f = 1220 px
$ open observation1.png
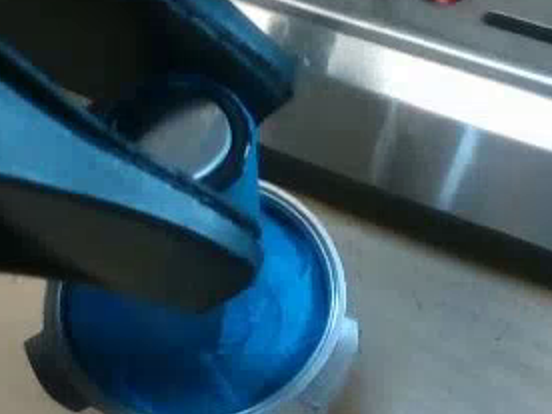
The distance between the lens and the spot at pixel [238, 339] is 23.0 cm.
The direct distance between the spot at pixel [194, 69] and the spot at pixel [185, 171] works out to 2.2 cm.
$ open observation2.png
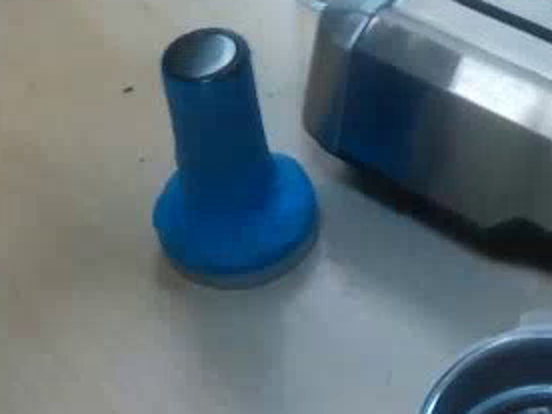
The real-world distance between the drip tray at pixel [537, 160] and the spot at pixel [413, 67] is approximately 4.7 cm.
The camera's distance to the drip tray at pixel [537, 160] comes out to 33.0 cm.
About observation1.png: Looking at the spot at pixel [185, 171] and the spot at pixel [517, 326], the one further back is the spot at pixel [517, 326].
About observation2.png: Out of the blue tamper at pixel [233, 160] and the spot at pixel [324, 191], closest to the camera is the blue tamper at pixel [233, 160].
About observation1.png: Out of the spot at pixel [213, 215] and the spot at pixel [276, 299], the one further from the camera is the spot at pixel [276, 299].
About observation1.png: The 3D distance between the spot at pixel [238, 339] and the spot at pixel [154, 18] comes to 6.7 cm.
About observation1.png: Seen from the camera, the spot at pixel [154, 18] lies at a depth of 19.2 cm.
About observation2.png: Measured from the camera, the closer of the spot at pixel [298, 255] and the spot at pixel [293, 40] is the spot at pixel [298, 255].
